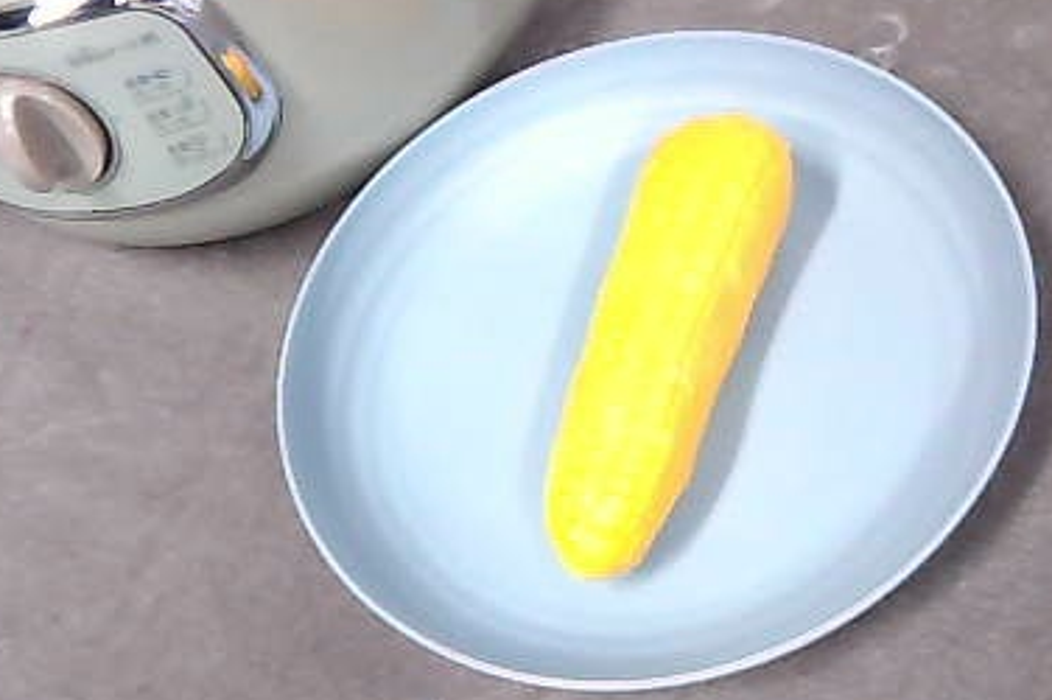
[request] Which side, right or left, should the arm veer to deliberately nudge the plate at 868,407?
[A] right
[B] left
[reply] [A] right
[request] Say someone nudges the plate at 868,407 straight away from the middle of the picture. Would it slide left or right?
[A] left
[B] right
[reply] [B] right
